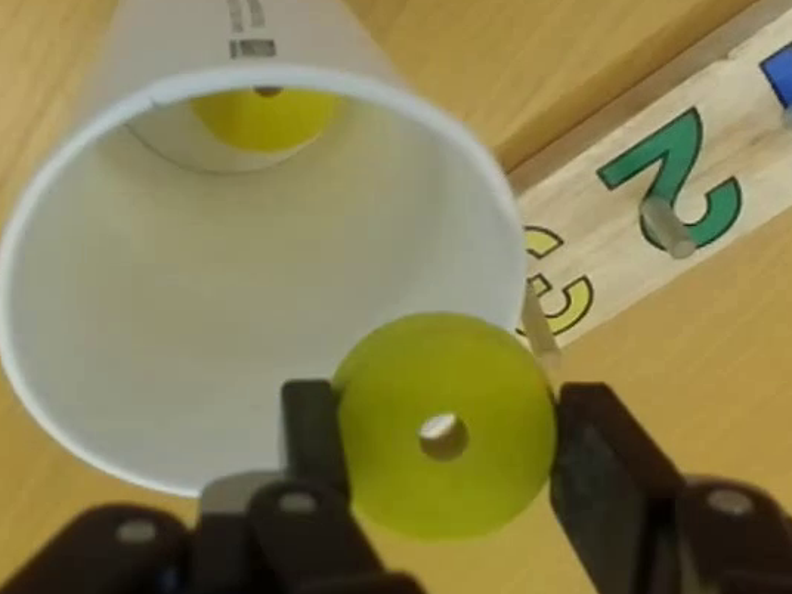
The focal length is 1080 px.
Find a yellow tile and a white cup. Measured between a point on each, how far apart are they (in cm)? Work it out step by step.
Yellow tile: at (446, 491), depth ~ 16.6 cm
White cup: at (206, 300), depth ~ 23.8 cm
Offset in the image plane ~ 5.0 cm
Depth offset = 23.8 - 16.6 = 7.2 cm
Distance = sqrt(offset in the image plane**2 + depth offset**2) = sqrt(5.0**2 + 7.2**2) = 8.8 cm
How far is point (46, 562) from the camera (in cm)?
11.4
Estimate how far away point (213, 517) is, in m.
0.13
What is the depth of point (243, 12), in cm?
18.7
